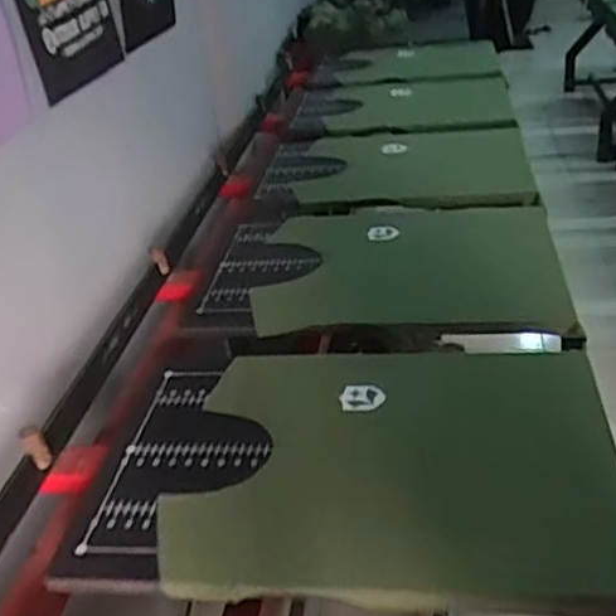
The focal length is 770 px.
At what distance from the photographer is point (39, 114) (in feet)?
3.609

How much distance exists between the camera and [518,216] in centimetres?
135.7

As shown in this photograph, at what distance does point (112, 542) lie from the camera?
0.795m

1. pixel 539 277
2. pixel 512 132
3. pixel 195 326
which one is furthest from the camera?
pixel 512 132

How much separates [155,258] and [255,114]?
827mm

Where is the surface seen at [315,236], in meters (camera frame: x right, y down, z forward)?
(0.013, -0.124, 1.327)

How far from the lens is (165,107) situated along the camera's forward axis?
58.94 inches

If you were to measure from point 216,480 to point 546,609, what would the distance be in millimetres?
374

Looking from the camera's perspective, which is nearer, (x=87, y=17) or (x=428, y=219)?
(x=87, y=17)

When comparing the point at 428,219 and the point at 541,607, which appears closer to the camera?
the point at 541,607

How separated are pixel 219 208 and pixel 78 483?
79.7 cm

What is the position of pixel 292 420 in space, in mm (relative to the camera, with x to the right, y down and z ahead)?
(-19, 139, 946)

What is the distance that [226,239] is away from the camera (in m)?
1.587

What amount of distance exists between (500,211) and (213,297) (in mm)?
542

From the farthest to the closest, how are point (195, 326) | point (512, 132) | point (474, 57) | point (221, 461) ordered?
point (474, 57) > point (512, 132) > point (195, 326) > point (221, 461)

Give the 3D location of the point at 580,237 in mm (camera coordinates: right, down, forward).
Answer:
(913, -237, 2567)

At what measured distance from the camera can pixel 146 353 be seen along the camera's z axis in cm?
126.7

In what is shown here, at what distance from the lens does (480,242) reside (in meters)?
1.334

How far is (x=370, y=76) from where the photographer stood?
7.103ft

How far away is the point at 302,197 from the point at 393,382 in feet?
2.273

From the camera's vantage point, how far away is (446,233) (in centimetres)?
133.1

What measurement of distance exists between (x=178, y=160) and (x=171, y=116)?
0.357 feet

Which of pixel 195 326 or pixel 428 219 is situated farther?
pixel 428 219
